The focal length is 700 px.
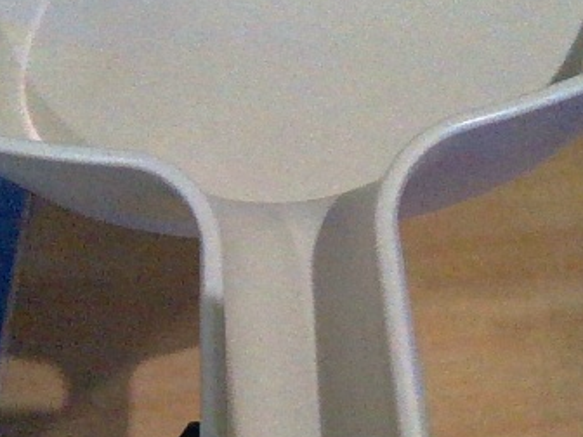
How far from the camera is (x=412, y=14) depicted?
7.43 inches

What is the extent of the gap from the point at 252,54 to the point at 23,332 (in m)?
0.273

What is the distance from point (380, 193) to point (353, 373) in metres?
0.024

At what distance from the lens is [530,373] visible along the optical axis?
0.372 meters

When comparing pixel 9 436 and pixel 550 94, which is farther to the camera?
pixel 9 436

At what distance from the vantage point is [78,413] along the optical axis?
34.4 cm

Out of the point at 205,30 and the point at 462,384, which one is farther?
the point at 462,384

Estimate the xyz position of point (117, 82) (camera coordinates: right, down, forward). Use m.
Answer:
(-0.047, -0.036, 0.190)

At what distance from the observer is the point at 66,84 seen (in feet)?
0.621

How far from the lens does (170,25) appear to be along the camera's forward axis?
0.638ft

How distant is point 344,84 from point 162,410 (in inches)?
8.87

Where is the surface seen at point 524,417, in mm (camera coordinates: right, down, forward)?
(118, 101, 349)

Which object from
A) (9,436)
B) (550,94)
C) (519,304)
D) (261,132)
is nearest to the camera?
(550,94)

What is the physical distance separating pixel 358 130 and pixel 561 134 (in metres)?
0.076

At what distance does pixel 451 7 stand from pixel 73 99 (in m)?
0.102

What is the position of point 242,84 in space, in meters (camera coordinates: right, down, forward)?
(-0.013, -0.035, 0.187)

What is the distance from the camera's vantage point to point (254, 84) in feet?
0.612

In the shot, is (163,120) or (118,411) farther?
(118,411)

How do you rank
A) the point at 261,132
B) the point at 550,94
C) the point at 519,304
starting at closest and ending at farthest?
the point at 550,94, the point at 261,132, the point at 519,304

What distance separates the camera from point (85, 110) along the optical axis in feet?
0.611

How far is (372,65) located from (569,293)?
11.47 inches

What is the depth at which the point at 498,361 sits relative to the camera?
1.240 ft

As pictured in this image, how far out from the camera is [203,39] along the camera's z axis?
19.3cm
